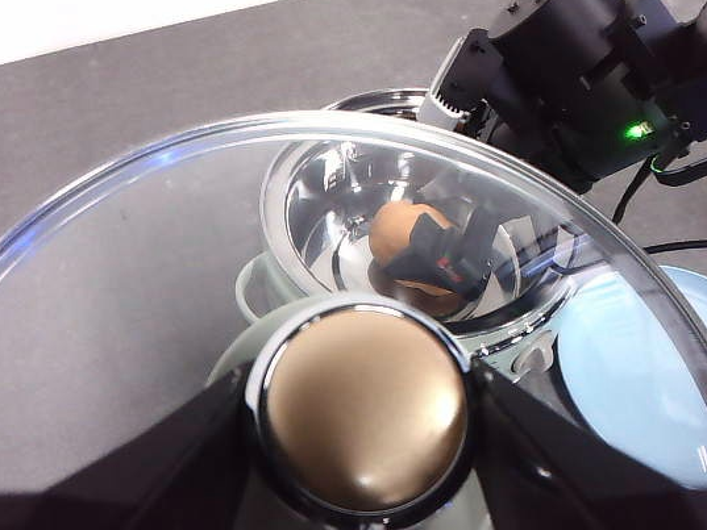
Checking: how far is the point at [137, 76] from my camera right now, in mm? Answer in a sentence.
The depth of the point at [137, 76] is 730 millimeters.
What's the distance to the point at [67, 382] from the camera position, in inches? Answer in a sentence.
The point at [67, 382] sits 19.7 inches from the camera.
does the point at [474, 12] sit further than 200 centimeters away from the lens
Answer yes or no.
no
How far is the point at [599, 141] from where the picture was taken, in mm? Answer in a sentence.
The point at [599, 141] lies at roughly 327 millimeters from the camera.
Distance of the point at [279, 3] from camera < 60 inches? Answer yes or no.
yes
